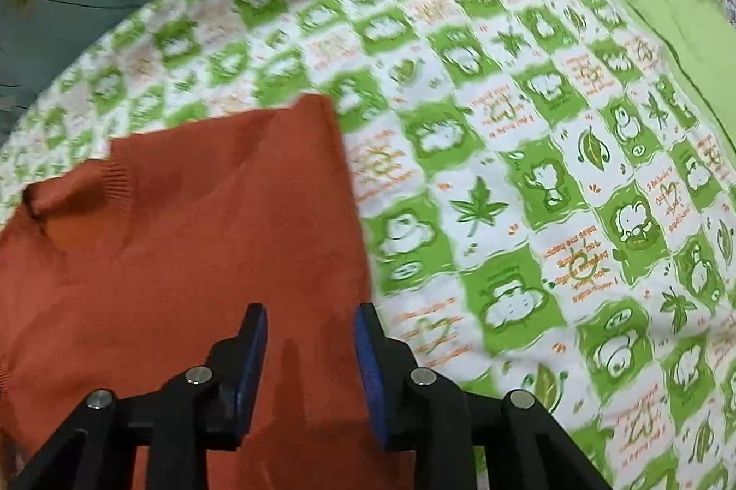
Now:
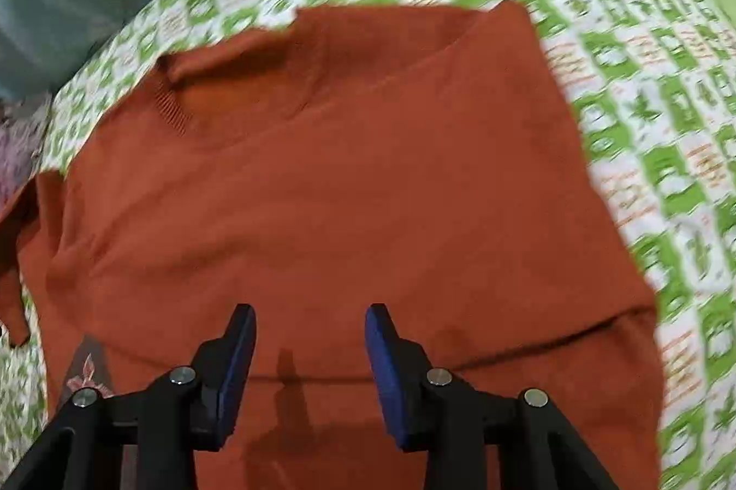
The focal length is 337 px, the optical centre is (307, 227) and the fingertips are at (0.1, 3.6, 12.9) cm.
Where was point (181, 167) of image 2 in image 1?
[54, 295]
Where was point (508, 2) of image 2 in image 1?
[304, 97]
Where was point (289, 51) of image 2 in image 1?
[108, 187]
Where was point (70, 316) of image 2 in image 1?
[0, 422]
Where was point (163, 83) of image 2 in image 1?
[30, 215]
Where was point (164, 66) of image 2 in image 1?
[27, 200]
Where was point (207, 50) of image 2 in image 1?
[55, 183]
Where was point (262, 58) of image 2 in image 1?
[91, 194]
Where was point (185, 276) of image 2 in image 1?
[70, 397]
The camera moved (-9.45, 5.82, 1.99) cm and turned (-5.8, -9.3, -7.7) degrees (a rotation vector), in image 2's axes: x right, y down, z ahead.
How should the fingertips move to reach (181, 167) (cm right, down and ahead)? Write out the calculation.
In image 1: (54, 295)
Lens distortion: too large to triangulate
Estimated depth ≈ 25.6 cm
Right of the camera ≈ -10.2 cm
Down from the camera ≈ -4.8 cm
From the fingertips = (right, down, depth) − fingertips = (-10.2, -4.8, 25.6) − (0.1, 3.6, 12.9) = (-10.3, -8.4, 12.7) cm
Between the fingers? no
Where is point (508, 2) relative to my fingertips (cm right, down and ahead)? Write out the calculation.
In image 1: (304, 97)
Lens distortion: too large to triangulate
Estimated depth ≈ 16.0 cm
Right of the camera ≈ 13.6 cm
Down from the camera ≈ -15.3 cm
From the fingertips = (right, down, depth) − fingertips = (13.6, -15.3, 16.0) − (0.1, 3.6, 12.9) = (13.5, -18.9, 3.1) cm
Between the fingers? no
